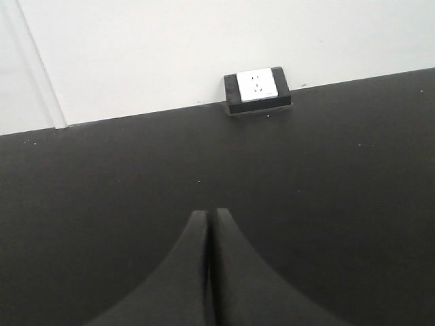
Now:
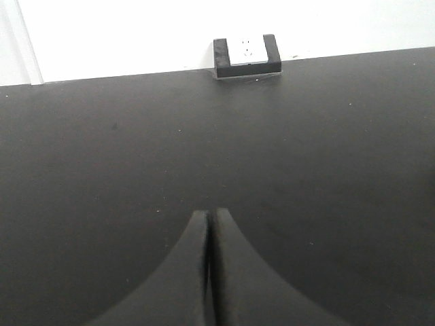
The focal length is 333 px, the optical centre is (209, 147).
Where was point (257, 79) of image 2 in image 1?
[268, 115]
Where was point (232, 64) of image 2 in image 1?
[243, 100]
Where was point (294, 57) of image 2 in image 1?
[303, 86]
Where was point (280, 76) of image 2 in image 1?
[290, 109]
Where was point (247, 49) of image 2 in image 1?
[256, 85]
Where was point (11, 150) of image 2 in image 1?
[48, 208]
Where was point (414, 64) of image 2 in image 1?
[421, 90]
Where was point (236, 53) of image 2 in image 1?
[246, 90]
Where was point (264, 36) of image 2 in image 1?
[272, 69]
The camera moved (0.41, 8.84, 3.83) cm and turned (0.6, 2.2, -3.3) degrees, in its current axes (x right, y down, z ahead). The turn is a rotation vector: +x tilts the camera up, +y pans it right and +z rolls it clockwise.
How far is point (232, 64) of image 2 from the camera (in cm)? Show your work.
In image 1: (243, 100)
Lens distortion: small
With the camera's turn undone = (243, 100) rotated by (-0.6, -2.2, 3.3) degrees = (233, 105)
Shift in y = 105 - 64 = 41 px
Pixels from centre = 105 - 147 = -42 px
Depth = (focal length × move down - pixels from centre × move ahead) / shift = (333 × 8.84 - (-42) × 3.83) / 41 = (2943.72 - (-160.86)) / 41 = 3104.58 / 41 = 75.7 cm
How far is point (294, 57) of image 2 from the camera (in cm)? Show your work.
In image 1: (303, 86)
Lens distortion: small
With the camera's turn undone = (303, 86) rotated by (-0.6, -2.2, 3.3) degrees = (292, 95)
Shift in y = 95 - 57 = 38 px
Pixels from centre = 95 - 147 = -52 px
Depth = (focal length × move down - pixels from centre × move ahead) / shift = (333 × 8.84 - (-52) × 3.83) / 38 = (2943.72 - (-199.16)) / 38 = 3142.88 / 38 = 82.7 cm
